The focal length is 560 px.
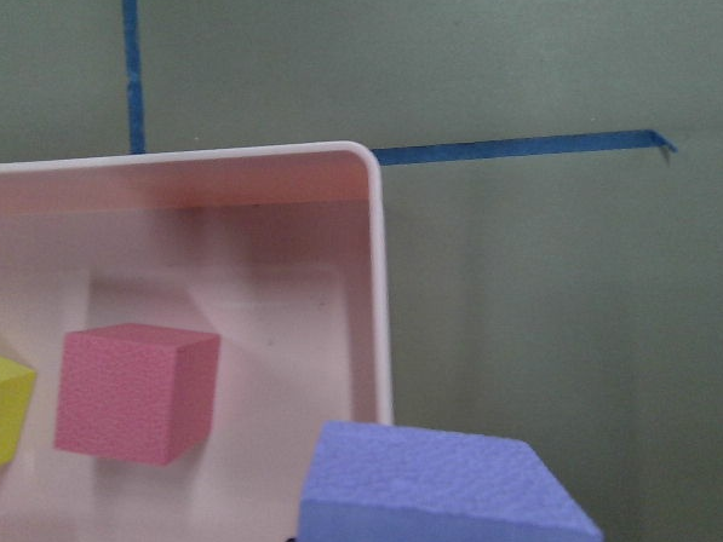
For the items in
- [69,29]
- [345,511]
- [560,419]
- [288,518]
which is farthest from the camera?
[69,29]

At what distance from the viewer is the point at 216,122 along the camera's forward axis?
13.69 inches

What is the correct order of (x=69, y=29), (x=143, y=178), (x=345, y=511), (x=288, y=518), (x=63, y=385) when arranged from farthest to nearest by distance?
(x=69, y=29) → (x=288, y=518) → (x=63, y=385) → (x=143, y=178) → (x=345, y=511)

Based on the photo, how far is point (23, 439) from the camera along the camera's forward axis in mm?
365

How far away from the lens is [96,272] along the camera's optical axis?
35.7cm

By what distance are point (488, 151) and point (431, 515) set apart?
0.26 meters

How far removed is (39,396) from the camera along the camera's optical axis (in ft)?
1.19

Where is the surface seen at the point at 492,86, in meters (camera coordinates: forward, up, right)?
(0.323, 0.107, 0.076)

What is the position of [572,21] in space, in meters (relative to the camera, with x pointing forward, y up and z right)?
(0.316, 0.143, 0.121)

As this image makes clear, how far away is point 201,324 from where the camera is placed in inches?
13.68

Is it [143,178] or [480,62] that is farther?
[480,62]

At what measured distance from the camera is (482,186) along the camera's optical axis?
12.76 inches

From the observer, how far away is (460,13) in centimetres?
32.5

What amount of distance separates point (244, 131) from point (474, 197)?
14.6cm

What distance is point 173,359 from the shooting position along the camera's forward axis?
285 mm

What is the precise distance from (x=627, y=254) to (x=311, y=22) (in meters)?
0.23

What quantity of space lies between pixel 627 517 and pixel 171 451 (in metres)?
0.25

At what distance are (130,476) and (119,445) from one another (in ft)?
0.26

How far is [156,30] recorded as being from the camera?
0.35 meters

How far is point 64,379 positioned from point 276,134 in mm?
180

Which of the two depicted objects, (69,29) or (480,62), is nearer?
(480,62)

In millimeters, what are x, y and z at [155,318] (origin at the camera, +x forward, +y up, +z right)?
(352, -30, -128)

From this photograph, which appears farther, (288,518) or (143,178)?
(288,518)
